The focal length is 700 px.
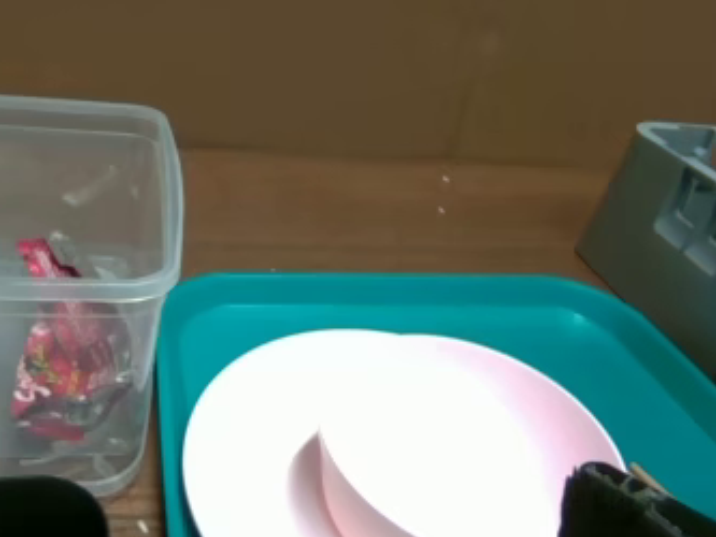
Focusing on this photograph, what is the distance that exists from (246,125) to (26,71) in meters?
0.191

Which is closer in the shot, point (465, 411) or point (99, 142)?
point (465, 411)

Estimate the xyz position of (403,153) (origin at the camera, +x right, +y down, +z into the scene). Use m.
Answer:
(0.040, -0.107, 0.666)

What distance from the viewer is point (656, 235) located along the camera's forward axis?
50.2cm

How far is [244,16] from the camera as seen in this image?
0.556 metres

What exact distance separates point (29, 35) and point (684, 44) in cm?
57.8

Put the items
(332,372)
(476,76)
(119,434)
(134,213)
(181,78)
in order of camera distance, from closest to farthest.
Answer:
1. (119,434)
2. (332,372)
3. (134,213)
4. (181,78)
5. (476,76)

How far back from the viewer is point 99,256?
40.5 centimetres

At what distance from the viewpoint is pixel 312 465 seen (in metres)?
0.309

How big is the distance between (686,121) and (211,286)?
0.537 m

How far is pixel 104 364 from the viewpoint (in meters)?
0.255

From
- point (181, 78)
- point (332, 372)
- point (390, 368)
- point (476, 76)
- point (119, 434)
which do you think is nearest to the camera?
point (119, 434)

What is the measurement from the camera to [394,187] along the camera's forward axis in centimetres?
60.8

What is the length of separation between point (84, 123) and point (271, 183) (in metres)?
0.221

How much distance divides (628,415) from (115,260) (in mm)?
299

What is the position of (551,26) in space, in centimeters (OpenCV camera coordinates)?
(16.5, -21.1, 63.8)

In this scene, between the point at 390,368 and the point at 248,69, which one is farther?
the point at 248,69

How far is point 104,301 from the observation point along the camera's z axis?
0.232 m

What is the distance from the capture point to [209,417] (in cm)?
30.2

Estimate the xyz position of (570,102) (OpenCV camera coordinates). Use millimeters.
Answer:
(193, -155, 686)

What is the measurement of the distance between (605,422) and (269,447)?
18.9 cm

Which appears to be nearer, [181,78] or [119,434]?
[119,434]

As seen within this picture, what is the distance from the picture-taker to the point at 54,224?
390 millimetres
